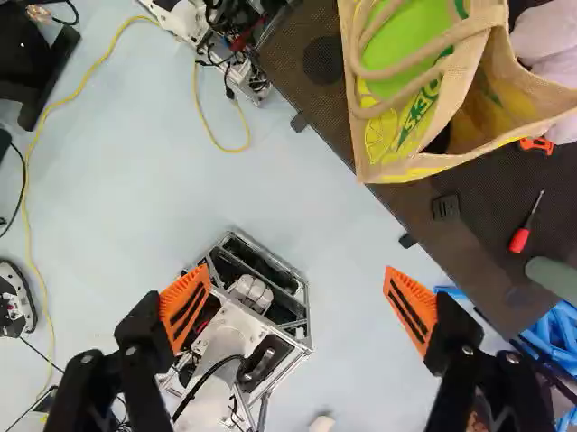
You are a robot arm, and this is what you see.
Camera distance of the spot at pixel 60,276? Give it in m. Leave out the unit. 1.361
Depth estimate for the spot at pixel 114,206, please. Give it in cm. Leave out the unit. 124.5
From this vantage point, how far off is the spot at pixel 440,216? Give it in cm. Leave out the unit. 54.1
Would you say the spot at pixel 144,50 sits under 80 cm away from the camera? no
